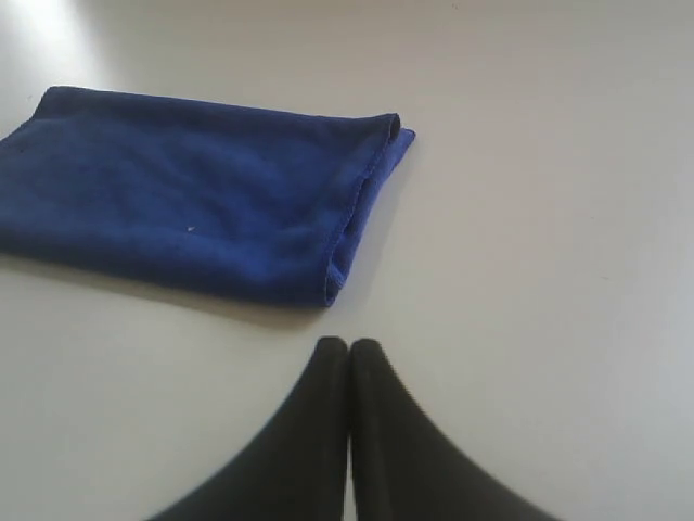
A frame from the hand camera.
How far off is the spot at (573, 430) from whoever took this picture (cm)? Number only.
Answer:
24.9
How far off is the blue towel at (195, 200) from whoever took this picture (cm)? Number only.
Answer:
35.7
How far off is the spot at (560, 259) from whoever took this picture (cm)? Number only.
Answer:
31.8
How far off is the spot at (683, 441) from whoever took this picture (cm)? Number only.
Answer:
24.1
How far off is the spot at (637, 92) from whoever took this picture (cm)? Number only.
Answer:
43.0
